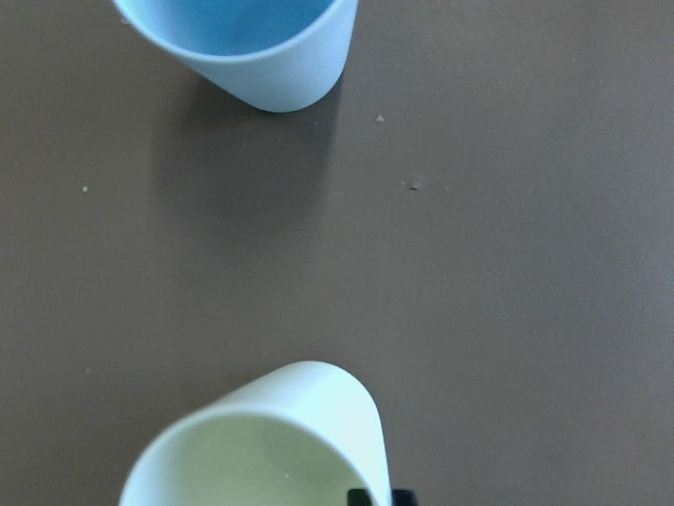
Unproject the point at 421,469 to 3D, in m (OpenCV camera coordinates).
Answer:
(0.036, 0.093, 0.208)

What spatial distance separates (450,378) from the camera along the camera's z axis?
208mm

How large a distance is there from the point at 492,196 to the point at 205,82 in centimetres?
13.5

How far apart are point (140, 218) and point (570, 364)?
0.644 ft

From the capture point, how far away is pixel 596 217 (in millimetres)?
205

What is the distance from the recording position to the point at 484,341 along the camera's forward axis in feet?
0.68

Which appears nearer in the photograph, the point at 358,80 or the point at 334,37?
the point at 334,37

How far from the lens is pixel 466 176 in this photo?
0.21m

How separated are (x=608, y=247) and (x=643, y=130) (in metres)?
0.05

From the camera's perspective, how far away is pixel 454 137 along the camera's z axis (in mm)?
209

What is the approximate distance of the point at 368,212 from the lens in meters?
0.21

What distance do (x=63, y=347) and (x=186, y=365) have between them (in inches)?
2.26

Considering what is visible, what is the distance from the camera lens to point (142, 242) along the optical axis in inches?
8.56

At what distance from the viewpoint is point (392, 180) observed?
0.21m

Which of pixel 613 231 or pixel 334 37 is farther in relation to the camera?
pixel 613 231

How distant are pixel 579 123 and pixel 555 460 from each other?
0.14m

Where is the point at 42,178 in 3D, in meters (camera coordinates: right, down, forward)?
(-0.134, -0.033, 0.221)

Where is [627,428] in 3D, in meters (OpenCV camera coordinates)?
(0.121, 0.074, 0.203)

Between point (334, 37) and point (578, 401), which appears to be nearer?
point (334, 37)

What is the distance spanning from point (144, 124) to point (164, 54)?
0.108 feet

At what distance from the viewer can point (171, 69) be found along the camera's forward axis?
21.8 cm
